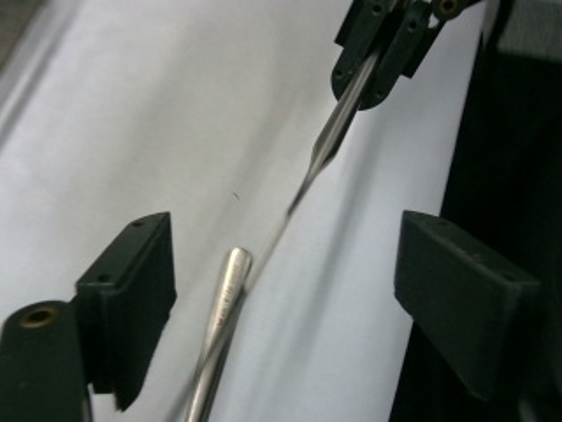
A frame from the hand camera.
Give the depth of pixel (364, 373) relative to the camera. I need it in inches. Tell me briefly.
Answer: 7.0 inches or so.
Estimate how far from the lens pixel (510, 162) is. I need it in inches. Tell me briefly.
Answer: The camera is 10.0 inches from pixel (510, 162).
Estimate the distance between the camera and pixel (345, 333). I need it in inches. Tell me briefly.
Answer: Maybe 7.2 inches.
Pixel (390, 266) — depth? I need it in inches. Tell me briefly.
Answer: Close to 7.6 inches.
I'd like the distance from the camera to pixel (176, 368). I need it in inches. Tell me briefly.
Answer: Estimated at 6.9 inches.
What's the distance from my viewpoint to pixel (485, 303)? I need it in inches. Tell me briefly.
Answer: I'd say 2.8 inches.
How far back from the lens is pixel (299, 322)? I need it in inches. Tell me briefly.
Answer: It's roughly 7.2 inches from the lens.
